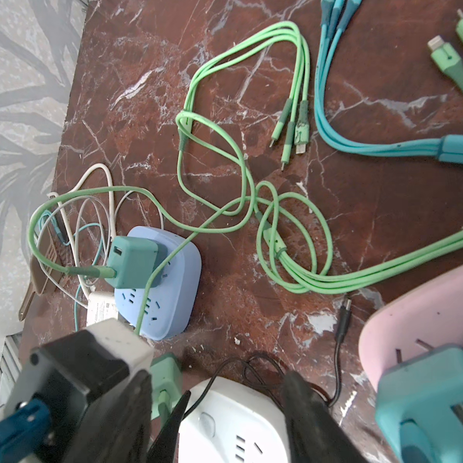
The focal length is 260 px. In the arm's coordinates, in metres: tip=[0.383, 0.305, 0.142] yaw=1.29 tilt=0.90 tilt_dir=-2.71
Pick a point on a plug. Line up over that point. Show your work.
Plug: pixel (445, 56)
Spot straight below the gripper: (319, 329)
Gap right in the picture ≈ 0.088 m
Gap up in the picture ≈ 0.157 m
Picture right, in the arm's axes = (cos(yaw), sin(yaw)) = (cos(1.29), sin(1.29)) = (0.277, 0.961)
Picture up, in the arm's axes = (-sin(yaw), cos(yaw)) = (-0.961, 0.277)
Move = gap right * picture right + gap up * picture up = 0.088 * (0.277, 0.961) + 0.157 * (-0.961, 0.277) = (-0.127, 0.128) m
Goal = tip + move = (0.383, 0.305) + (-0.127, 0.128) = (0.256, 0.433) m
Length of the move = sqrt((-0.127)^2 + 0.128^2) = 0.180 m
Lined up before the move (within 0.02 m)? 0.180 >= 0.02, so no
